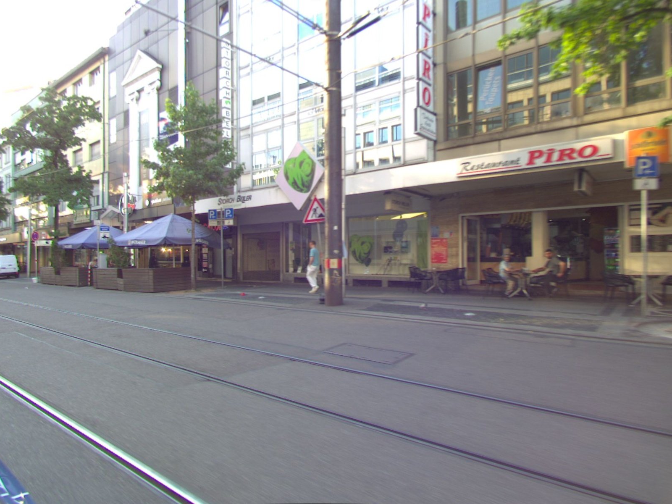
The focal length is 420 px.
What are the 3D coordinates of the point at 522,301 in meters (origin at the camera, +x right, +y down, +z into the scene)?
(5.01, 1.29, 11.53)

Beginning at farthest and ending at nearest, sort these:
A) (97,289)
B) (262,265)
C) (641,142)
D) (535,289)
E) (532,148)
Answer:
1. (262,265)
2. (97,289)
3. (535,289)
4. (532,148)
5. (641,142)

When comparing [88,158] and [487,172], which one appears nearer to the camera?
[487,172]

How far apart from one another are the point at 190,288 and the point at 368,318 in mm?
11046

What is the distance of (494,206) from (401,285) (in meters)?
4.60

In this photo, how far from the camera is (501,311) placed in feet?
32.8

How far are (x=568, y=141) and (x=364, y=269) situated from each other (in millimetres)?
9515

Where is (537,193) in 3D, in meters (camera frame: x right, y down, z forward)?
(6.03, -1.69, 12.83)

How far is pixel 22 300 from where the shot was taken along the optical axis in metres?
15.2

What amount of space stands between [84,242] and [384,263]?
1606 centimetres

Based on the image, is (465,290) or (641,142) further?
(465,290)

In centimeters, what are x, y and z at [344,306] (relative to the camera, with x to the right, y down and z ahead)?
(23, 144, 1142)

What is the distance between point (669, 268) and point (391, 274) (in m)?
8.56

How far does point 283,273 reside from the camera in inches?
770

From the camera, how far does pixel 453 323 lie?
28.5ft

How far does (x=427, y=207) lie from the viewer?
15.2 m

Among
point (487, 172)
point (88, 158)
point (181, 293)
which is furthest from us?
point (88, 158)

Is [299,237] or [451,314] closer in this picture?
[451,314]

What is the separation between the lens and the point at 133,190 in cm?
2810

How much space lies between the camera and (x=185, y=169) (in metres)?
16.2

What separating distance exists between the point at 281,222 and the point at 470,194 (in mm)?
9024

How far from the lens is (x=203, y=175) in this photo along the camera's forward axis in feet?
52.5

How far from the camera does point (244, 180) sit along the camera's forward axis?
69.8ft
